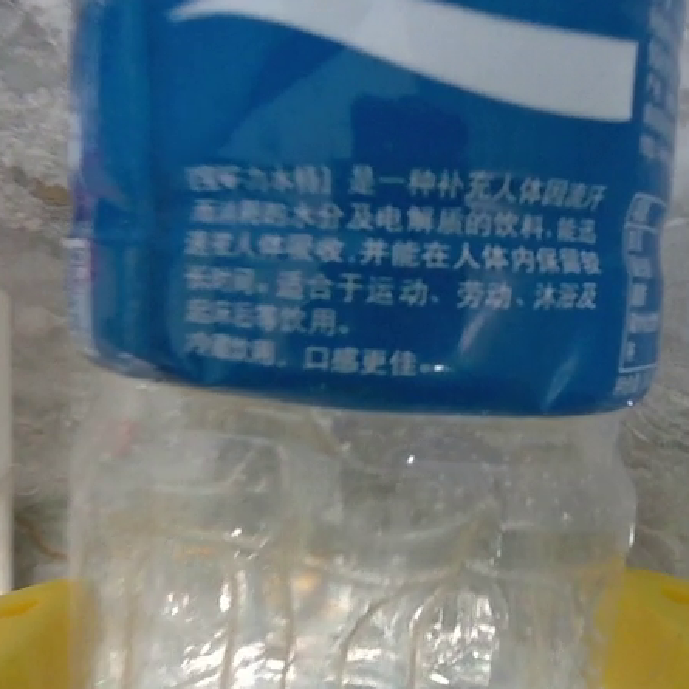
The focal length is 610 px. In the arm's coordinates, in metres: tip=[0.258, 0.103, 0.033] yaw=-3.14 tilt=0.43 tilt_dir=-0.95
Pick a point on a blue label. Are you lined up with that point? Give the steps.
Blue label: pixel (363, 186)
Spot straight below the gripper: (348, 601)
Gap right in the picture ≈ 0.009 m
Gap up in the picture ≈ 0.057 m
Picture right, in the arm's axes = (cos(yaw), sin(yaw)) = (cos(-3.14), sin(-3.14)) = (-1.000, -0.002)
Picture up, in the arm's axes = (-sin(yaw), cos(yaw)) = (0.002, -1.000)
Move = gap right * picture right + gap up * picture up = 0.009 * (-1.000, -0.002) + 0.057 * (0.002, -1.000) = (-0.009, -0.057) m
New position = tip + move = (0.258, 0.103) + (-0.009, -0.057) = (0.249, 0.046) m
Length of the move = sqrt((-0.009)^2 + (-0.057)^2) = 0.058 m
Lined up (within 0.02 m)? 0.058 >= 0.02, so no
